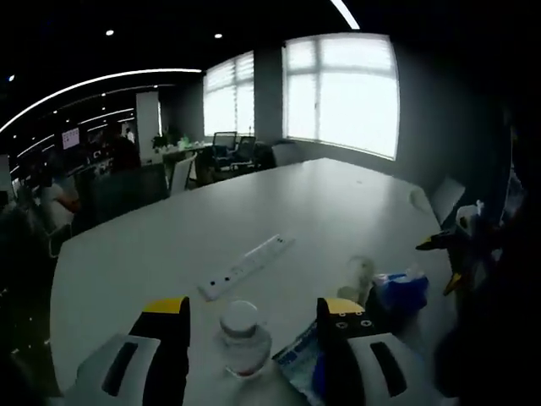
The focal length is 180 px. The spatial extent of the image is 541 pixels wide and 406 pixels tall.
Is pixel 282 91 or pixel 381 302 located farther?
pixel 282 91

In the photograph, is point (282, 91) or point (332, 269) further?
point (282, 91)

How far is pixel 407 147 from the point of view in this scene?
133.1cm

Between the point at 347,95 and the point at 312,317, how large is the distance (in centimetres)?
225.4

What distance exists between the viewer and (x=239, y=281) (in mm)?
373

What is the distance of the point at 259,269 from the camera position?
402mm

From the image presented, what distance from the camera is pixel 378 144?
1.604 meters

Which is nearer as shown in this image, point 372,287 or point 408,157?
point 372,287

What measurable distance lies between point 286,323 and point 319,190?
2.058ft

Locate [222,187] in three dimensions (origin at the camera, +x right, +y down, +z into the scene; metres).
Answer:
(-0.191, -0.129, 0.854)

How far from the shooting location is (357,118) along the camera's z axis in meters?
1.651

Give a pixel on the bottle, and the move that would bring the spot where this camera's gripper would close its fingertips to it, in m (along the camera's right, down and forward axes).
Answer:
(241, 326), offset (-0.014, 0.040, 0.000)

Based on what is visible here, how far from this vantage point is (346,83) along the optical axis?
4.992 ft

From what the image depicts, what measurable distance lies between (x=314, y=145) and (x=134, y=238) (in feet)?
7.224

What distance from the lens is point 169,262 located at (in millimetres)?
417

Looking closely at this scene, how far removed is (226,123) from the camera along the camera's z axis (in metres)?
3.227

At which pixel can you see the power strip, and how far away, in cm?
(247, 266), 40.9 cm

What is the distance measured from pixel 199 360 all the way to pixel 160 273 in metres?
0.247

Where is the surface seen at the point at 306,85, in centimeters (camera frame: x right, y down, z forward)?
(59.2, -171.4, 188.2)
